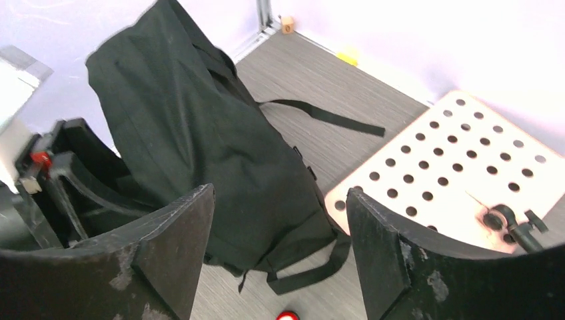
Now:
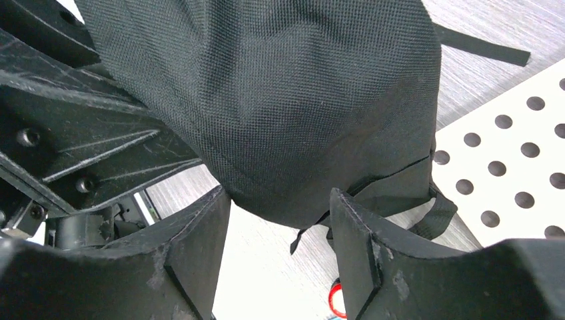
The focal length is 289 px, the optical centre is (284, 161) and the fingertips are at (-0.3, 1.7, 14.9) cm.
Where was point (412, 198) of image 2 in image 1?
[323, 238]
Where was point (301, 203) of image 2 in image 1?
[246, 246]
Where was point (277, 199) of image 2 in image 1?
[228, 245]
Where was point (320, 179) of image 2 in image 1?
[254, 231]
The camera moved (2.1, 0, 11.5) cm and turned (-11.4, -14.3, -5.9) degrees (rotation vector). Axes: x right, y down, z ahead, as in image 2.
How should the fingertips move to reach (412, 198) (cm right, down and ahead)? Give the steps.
Same point in image 1: (323, 238)
Lens distortion: small
Corrected for the turn = (323, 238) rotated by (11.4, 14.3, 5.9) degrees = (392, 189)
Parallax in x = 392 - 412 = -20 px
Pixels from centre = 392 - 284 = 108 px
Depth = (focal length · move right - pixels from centre · move ahead) / parallax = (289 · 2.1 - 108 · 11.5) / (-20) = (606.9 - 1242) / (-20) = -635.1 / (-20) = 31.8 cm
Right of the camera = (x - centre x) · depth / focal length = (412 - 284) · 31.8 / 289 = 14.1 cm
Down from the camera = (y - centre y) · depth / focal length = (198 - 161) · 31.8 / 289 = 4.1 cm
Offset = (right, down, depth) - fingertips = (14.1, 4.1, 31.8) - (-0.3, 1.7, 14.9) = (14.4, 2.4, 16.9) cm
Would closing now pinch that exact spot? no
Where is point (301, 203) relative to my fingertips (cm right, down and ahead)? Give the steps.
Same point in image 1: (246, 246)
Lens distortion: small
Corrected for the turn = (246, 246) rotated by (11.4, 14.3, 5.9) degrees = (313, 185)
Parallax in y = 185 - 203 = -18 px
Pixels from centre = 185 - 161 = 24 px
Depth = (focal length · move down - pixels from centre · move ahead) / parallax = (289 · 0 - 24 · 11.5) / (-18) = (0 - 276) / (-18) = -276 / (-18) = 15.3 cm
Right of the camera = (x - centre x) · depth / focal length = (301 - 284) · 15.3 / 289 = 0.9 cm
Down from the camera = (y - centre y) · depth / focal length = (203 - 161) · 15.3 / 289 = 2.2 cm
Offset = (right, down, depth) - fingertips = (0.9, 2.2, 15.3) - (-0.3, 1.7, 14.9) = (1.2, 0.5, 0.4) cm
Would closing now pinch that exact spot? yes
